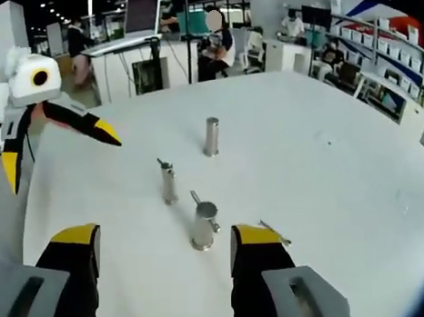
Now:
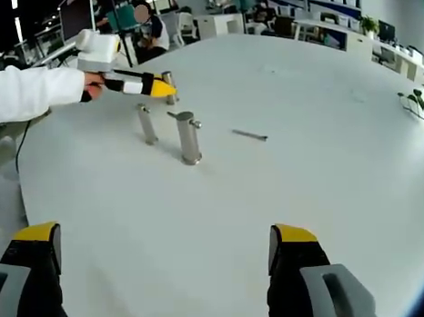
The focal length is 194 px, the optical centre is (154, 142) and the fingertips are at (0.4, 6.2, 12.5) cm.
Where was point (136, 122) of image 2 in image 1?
[159, 176]
